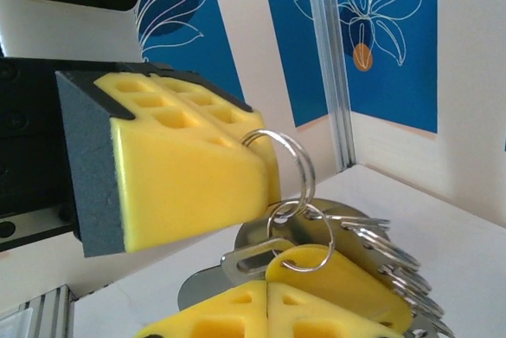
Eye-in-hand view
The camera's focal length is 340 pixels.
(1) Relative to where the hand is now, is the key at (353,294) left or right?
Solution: right
